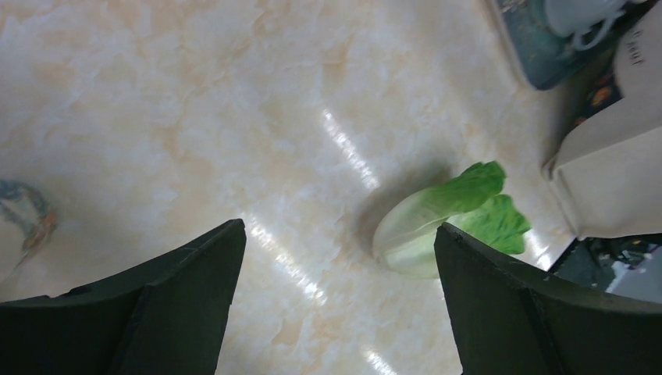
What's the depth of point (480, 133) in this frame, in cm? 46.7 cm
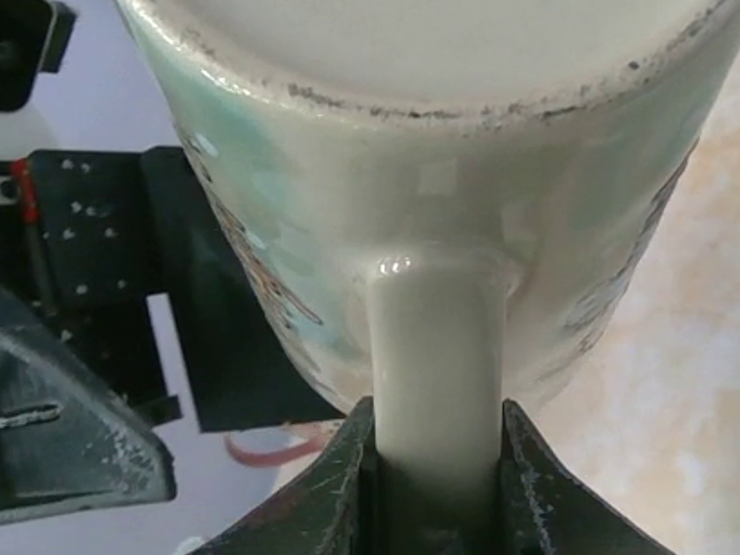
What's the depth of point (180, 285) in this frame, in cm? 26.8 cm
